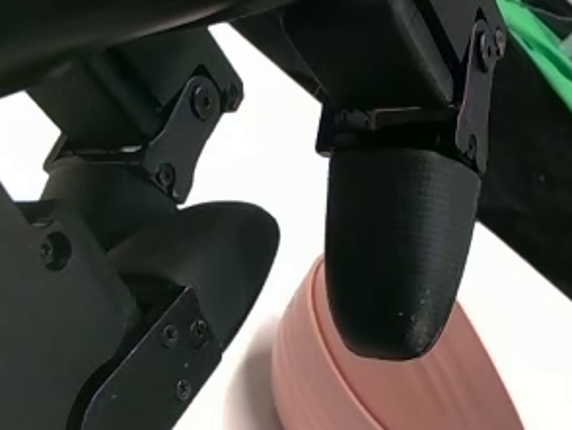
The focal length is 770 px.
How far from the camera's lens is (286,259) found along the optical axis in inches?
16.60

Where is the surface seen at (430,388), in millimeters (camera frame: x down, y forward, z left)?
(71, 316, -60)

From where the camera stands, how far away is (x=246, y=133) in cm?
49.0

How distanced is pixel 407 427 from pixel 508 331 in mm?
268

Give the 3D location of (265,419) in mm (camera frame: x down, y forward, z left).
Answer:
(83, 327, 7)

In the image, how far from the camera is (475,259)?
0.608 m

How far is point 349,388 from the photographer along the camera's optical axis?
0.909ft

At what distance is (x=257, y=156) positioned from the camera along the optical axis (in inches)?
18.86

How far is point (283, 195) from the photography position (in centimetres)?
46.7

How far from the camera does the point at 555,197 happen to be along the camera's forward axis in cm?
100.3

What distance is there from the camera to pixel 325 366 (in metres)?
0.284

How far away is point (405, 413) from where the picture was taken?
1.021 ft

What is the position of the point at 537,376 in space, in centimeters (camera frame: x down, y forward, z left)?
(11.4, 53.3, -17.7)

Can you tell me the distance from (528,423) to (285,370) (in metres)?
0.241
